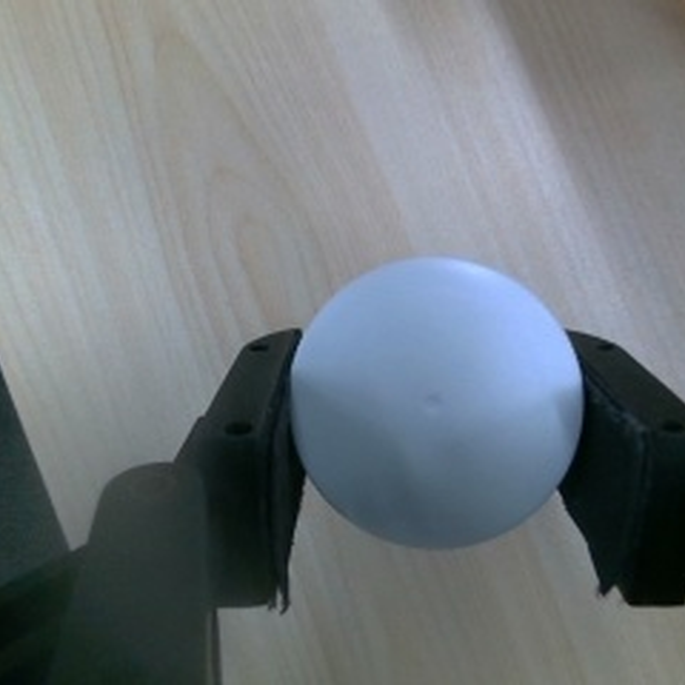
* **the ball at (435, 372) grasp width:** 40 millimeters.
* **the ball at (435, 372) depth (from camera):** 81 millimeters.
